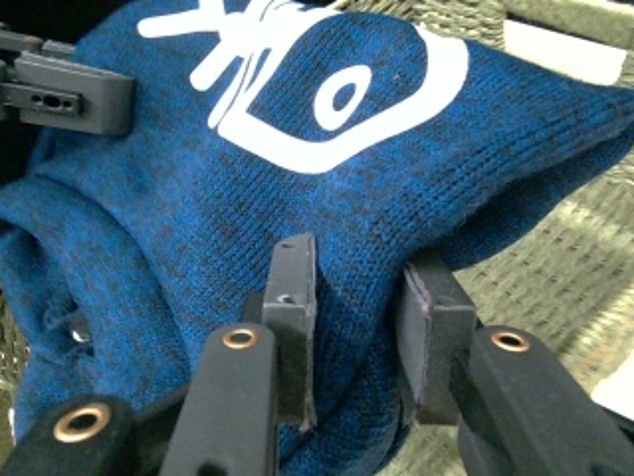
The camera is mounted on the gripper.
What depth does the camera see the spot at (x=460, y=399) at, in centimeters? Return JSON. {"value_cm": 7}
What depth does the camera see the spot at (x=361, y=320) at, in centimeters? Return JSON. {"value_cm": 9}
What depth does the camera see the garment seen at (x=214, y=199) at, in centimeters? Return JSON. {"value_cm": 13}
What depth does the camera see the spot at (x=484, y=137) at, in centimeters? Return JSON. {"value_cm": 9}
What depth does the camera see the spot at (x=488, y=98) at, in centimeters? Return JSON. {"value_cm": 9}
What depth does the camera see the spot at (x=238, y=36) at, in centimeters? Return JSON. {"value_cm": 16}
